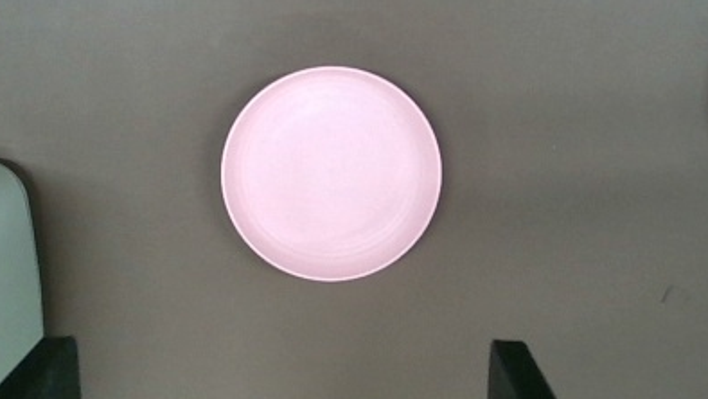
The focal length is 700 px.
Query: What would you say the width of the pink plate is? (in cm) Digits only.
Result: 20
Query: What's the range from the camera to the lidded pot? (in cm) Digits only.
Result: lidded pot not found
